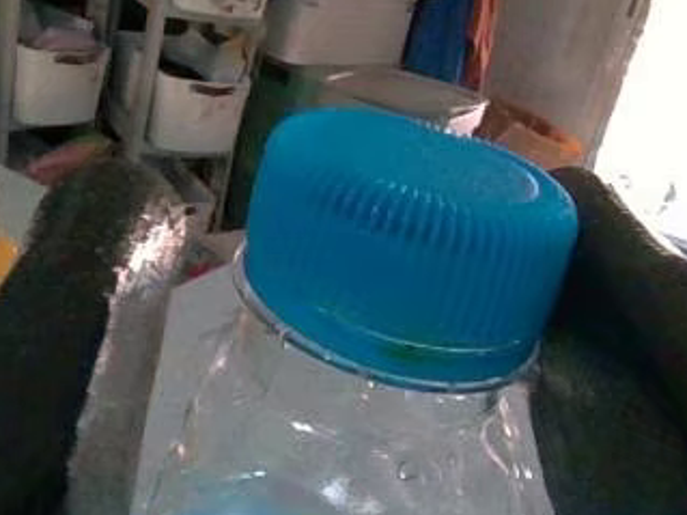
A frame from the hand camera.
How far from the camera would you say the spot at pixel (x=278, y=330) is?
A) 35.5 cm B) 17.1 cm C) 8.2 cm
C
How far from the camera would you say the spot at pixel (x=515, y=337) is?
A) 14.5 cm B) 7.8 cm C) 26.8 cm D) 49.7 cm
B
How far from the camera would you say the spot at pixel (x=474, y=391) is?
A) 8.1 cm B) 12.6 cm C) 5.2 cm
A
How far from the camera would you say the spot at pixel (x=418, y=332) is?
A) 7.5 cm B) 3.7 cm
A
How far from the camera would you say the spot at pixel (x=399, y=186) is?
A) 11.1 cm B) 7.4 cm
B
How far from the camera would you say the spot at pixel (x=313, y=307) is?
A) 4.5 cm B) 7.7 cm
B
